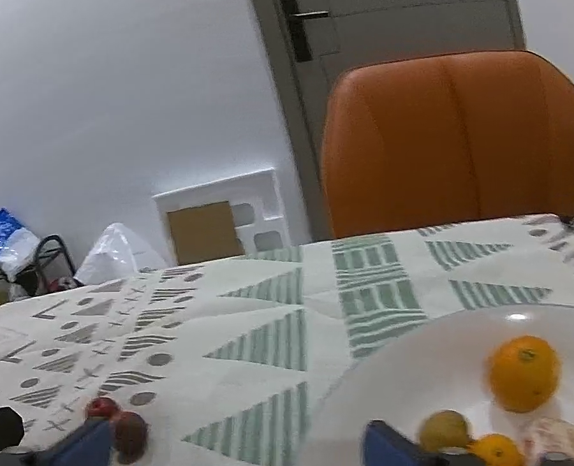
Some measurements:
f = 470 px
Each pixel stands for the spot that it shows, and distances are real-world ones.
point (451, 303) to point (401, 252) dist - 10 centimeters.
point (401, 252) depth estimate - 42 centimeters.
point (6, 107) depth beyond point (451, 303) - 134 centimeters.
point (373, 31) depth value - 149 centimeters.
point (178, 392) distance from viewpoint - 29 centimeters.
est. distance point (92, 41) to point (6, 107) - 48 centimeters.
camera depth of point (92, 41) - 157 centimeters.
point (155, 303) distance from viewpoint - 44 centimeters.
